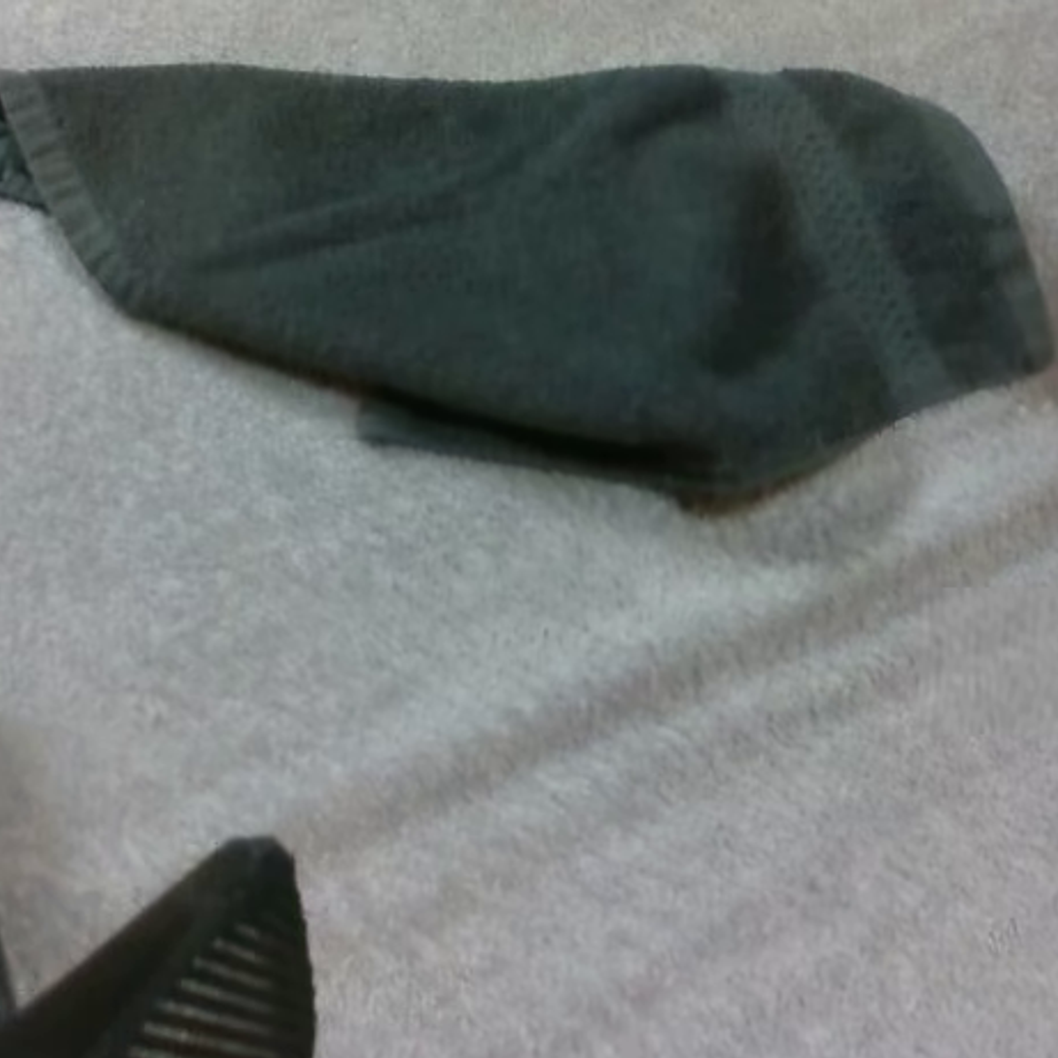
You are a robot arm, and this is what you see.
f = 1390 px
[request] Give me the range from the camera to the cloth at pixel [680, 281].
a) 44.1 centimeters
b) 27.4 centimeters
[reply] a) 44.1 centimeters
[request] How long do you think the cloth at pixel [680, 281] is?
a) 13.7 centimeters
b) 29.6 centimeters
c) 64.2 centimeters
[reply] b) 29.6 centimeters
